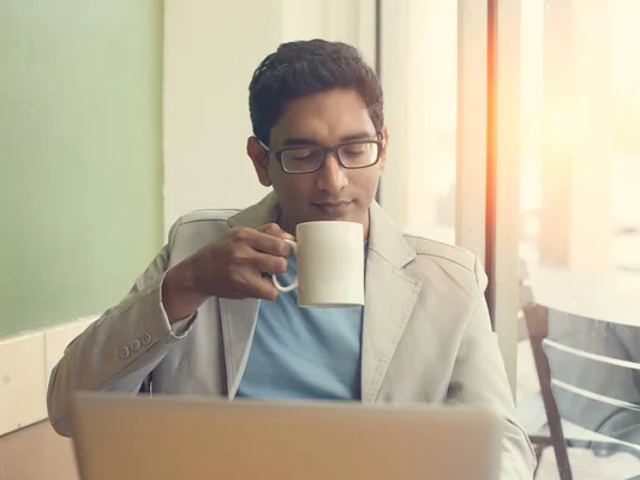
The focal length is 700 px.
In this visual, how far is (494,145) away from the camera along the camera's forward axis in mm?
1511

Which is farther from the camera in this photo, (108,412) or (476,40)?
(476,40)

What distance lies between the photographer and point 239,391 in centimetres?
109

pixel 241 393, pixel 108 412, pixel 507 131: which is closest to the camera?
pixel 108 412

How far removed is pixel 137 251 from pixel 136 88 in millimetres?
351

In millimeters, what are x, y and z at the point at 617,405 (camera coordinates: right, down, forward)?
(603, 335, 1431)

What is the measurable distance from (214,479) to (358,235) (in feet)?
1.37

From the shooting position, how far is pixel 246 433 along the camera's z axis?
1.68 feet

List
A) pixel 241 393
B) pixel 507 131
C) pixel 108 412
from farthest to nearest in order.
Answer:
pixel 507 131
pixel 241 393
pixel 108 412

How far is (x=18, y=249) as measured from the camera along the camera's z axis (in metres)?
1.14

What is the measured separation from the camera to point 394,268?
45.2 inches

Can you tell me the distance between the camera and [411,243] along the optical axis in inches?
47.5

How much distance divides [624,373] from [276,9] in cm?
105

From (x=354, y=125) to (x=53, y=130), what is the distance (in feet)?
1.80

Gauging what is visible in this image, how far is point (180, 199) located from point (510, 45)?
31.3 inches

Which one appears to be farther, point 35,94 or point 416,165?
point 416,165

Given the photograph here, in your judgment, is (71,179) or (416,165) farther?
(416,165)

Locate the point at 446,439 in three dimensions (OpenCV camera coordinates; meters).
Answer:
(0.09, 0.14, 0.50)

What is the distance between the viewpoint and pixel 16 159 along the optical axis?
44.5 inches

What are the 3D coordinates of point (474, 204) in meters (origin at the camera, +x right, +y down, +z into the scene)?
(0.34, -0.08, 1.54)

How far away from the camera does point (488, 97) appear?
1517 millimetres

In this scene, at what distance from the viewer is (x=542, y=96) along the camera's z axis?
1.46m

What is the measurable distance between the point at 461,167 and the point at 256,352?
684 mm
